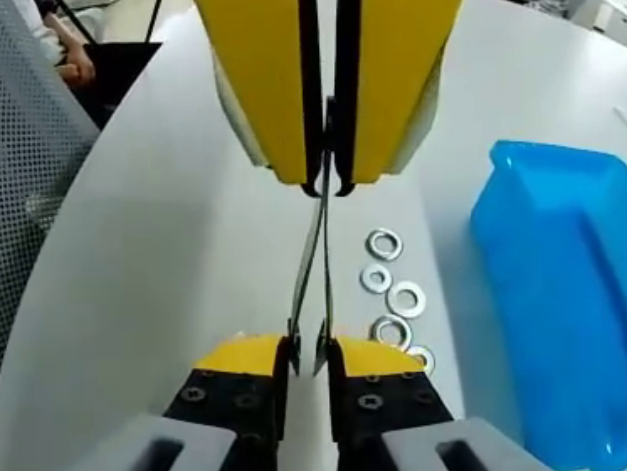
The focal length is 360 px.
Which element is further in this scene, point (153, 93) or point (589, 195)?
point (153, 93)

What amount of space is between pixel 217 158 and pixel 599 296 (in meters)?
0.257

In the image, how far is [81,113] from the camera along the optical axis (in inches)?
8.14

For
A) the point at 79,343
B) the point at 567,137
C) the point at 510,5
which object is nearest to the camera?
the point at 79,343

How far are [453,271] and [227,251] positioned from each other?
0.117 m

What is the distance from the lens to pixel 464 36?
389mm

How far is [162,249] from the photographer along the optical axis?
0.171m

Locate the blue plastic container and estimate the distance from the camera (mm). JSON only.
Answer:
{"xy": [594, 303], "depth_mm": 164}

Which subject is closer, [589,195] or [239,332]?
[239,332]

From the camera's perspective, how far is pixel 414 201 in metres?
0.206

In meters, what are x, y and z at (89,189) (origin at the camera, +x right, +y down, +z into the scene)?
(-0.138, -0.024, 0.188)

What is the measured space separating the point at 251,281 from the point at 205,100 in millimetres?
158

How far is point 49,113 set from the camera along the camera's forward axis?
181 millimetres

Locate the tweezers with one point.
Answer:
(313, 254)

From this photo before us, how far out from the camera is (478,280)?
17.6 cm

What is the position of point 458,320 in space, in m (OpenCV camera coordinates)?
(0.070, 0.044, 0.162)

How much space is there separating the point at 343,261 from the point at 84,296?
13.2 cm

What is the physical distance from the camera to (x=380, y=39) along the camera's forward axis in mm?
40

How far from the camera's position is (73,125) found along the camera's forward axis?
0.201 meters
